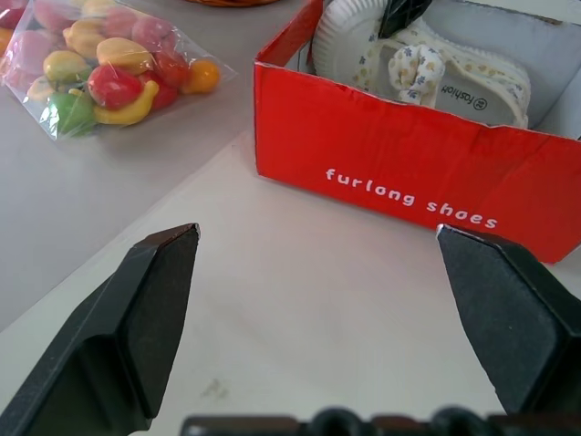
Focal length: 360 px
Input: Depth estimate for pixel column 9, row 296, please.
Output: Looks like 7.6 inches.
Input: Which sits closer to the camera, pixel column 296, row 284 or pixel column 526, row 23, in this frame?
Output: Going with pixel column 296, row 284.
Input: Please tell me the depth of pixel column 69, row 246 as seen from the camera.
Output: The depth is 8.4 inches.
